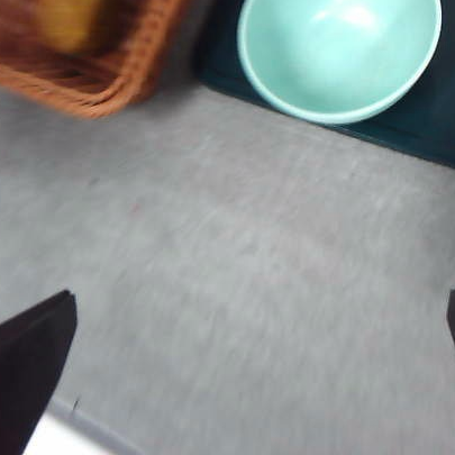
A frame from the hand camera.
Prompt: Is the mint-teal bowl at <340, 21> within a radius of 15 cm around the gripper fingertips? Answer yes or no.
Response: no

